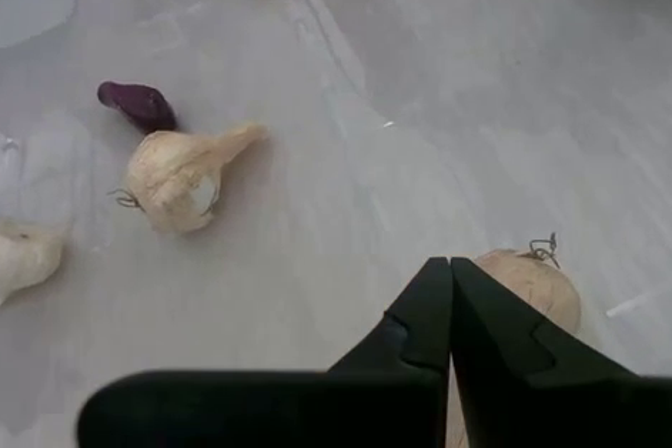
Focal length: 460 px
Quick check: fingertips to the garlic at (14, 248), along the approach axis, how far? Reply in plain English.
0.082 m more.

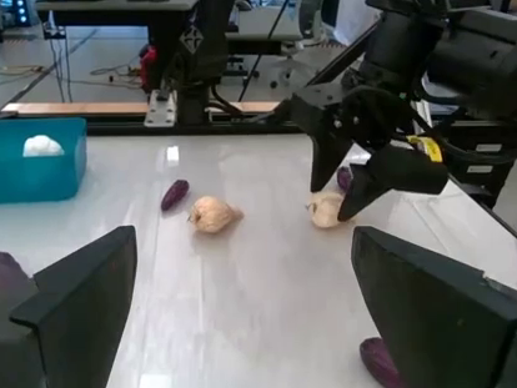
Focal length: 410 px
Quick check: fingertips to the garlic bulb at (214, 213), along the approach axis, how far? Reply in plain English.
0.308 m more.

